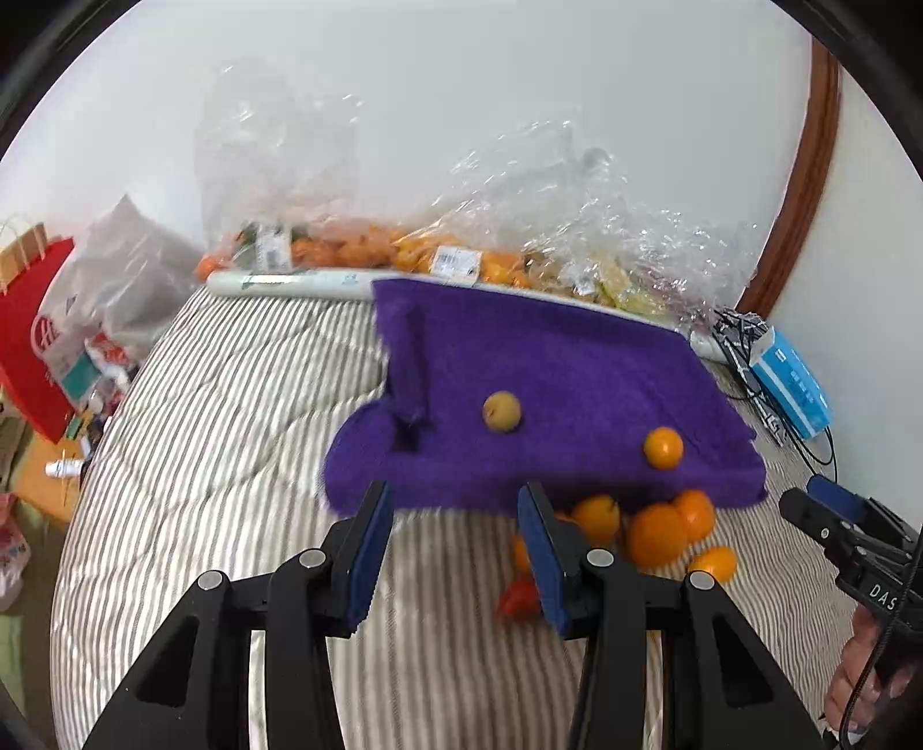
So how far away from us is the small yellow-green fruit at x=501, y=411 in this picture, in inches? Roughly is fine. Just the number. 10
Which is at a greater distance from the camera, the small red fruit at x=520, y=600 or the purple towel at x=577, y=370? purple towel
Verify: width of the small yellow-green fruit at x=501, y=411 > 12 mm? Yes.
